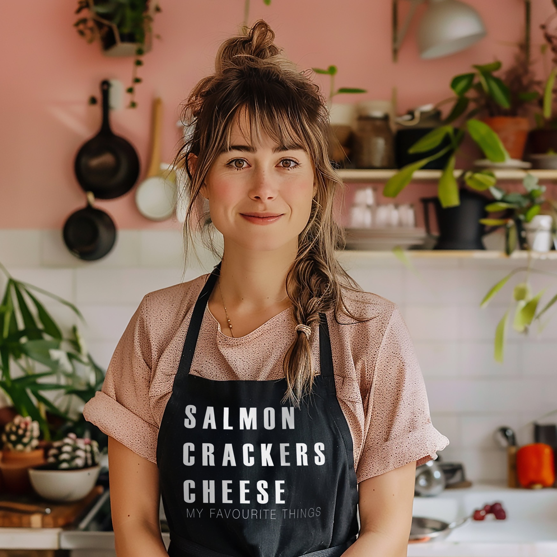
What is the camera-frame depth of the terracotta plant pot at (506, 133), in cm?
214.1
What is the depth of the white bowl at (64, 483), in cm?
180.7
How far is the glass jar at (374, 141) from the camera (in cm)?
214.3
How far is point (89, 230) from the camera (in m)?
2.29
